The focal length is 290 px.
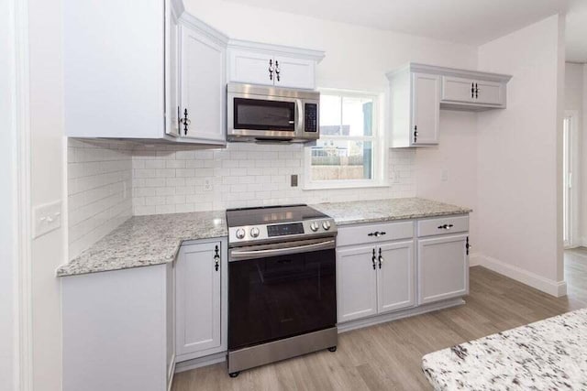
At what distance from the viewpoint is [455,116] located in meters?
3.51

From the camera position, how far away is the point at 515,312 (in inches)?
103

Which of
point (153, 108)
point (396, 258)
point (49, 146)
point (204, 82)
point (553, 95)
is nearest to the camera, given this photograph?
point (49, 146)

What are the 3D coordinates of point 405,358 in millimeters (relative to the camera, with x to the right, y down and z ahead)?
(792, 1151, 2021)

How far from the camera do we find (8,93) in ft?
3.50

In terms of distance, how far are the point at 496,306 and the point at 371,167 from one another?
1808 mm

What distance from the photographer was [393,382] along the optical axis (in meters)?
1.81

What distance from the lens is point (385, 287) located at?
2.39m

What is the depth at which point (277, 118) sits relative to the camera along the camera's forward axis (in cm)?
226

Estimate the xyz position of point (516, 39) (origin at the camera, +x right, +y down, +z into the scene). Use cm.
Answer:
(249, -174, 320)

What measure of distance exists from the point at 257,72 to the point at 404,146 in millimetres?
1666

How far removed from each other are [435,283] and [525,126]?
2.08 m

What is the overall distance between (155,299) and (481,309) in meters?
2.80

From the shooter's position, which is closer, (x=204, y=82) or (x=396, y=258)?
(x=204, y=82)

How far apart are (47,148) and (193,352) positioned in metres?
1.43

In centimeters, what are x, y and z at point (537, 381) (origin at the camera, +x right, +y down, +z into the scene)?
(46, 35, 54)

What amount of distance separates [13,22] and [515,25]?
413 centimetres

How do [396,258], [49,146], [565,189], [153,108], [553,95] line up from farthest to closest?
[565,189] → [553,95] → [396,258] → [153,108] → [49,146]

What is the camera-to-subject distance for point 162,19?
4.97 ft

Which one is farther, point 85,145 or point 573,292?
point 573,292

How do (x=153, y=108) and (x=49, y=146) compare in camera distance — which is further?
(x=153, y=108)

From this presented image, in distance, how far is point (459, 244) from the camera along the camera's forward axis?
265 cm

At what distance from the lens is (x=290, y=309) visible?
1.99m
